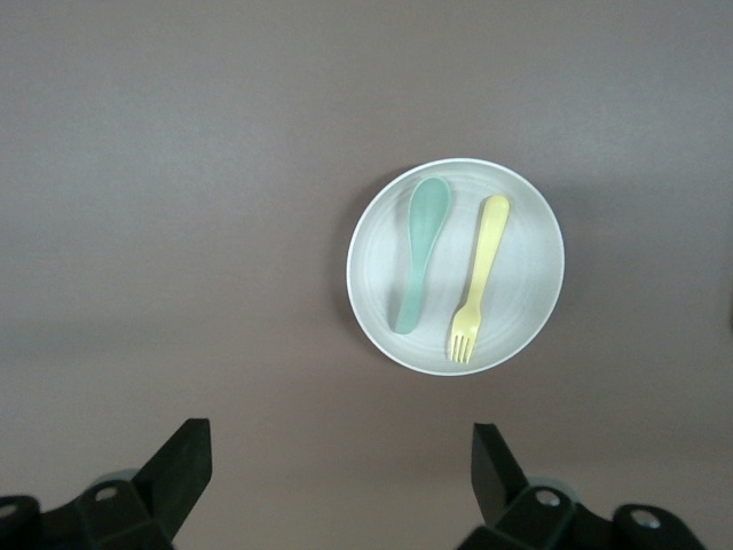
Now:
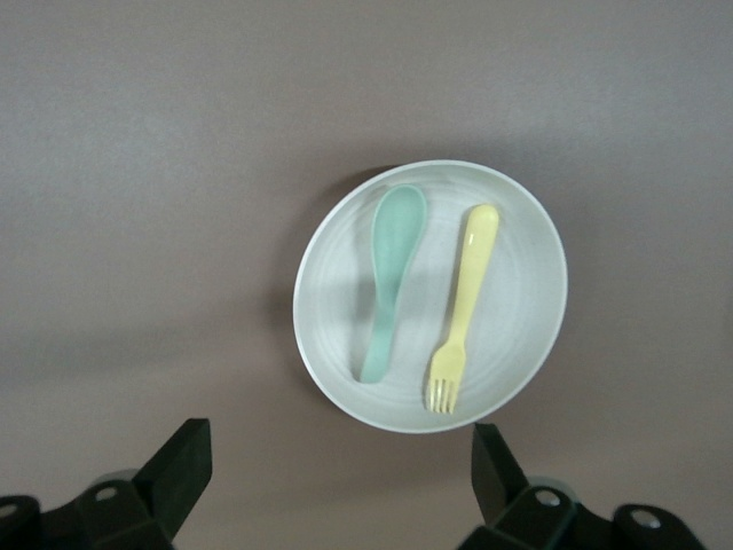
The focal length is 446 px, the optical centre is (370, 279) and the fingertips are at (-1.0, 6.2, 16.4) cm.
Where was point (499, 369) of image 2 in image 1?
[509, 331]
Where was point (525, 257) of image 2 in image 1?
[531, 238]
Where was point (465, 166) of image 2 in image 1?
[482, 164]
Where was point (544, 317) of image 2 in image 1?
[547, 289]
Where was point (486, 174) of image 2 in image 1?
[498, 171]
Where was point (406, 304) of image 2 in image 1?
[433, 271]
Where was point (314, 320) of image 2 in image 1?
[362, 280]
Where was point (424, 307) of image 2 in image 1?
[448, 275]
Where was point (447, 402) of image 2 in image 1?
[464, 355]
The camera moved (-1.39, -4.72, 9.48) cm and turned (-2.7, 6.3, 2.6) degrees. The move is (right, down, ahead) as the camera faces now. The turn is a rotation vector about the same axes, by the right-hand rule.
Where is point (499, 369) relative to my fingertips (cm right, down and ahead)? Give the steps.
Match in image 1: (509, 331)
Lens distortion: small
Corrected for the turn = (509, 331) rotated by (2.7, -6.3, -2.6) degrees = (458, 304)
Shift in y = 304 - 369 = -65 px
Pixels from centre = 304 - 279 = 25 px
Depth = (focal length * move down - pixels from centre * move ahead) / shift = (446 * (-4.72) - 25 * 9.48) / (-65) = (-2105.12 - 237) / (-65) = -2342.12 / (-65) = 36.0 cm
Right of the camera = (x - centre x) * depth / focal length = (499 - 370) * 36.0 / 446 = 10.4 cm
Down from the camera = (y - centre y) * depth / focal length = (369 - 279) * 36.0 / 446 = 7.3 cm
From the fingertips = (right, down, depth) - fingertips = (10.4, 7.3, 36.0) - (-1.0, 6.2, 16.4) = (11.4, 1.1, 19.6) cm
Between the fingers? no
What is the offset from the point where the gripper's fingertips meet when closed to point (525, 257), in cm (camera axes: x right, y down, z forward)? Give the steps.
Match in image 1: (531, 238)
Lens distortion: small
Corrected for the turn = (531, 238) rotated by (2.7, -6.3, -2.6) degrees = (476, 212)
Shift in x = 476 - 525 = -49 px
Pixels from centre = 476 - 370 = 106 px
Depth = (focal length * move right - pixels from centre * move ahead) / shift = (446 * (-1.39) - 106 * 9.48) / (-49) = (-619.94 - 1004.88) / (-49) = -1624.82 / (-49) = 33.2 cm
Right of the camera = (x - centre x) * depth / focal length = (525 - 370) * 33.2 / 446 = 11.5 cm
Down from the camera = (y - centre y) * depth / focal length = (257 - 279) * 33.2 / 446 = -1.6 cm
From the fingertips = (right, down, depth) - fingertips = (11.5, -1.6, 33.2) - (-1.0, 6.2, 16.4) = (12.5, -7.8, 16.8) cm
Between the fingers? no
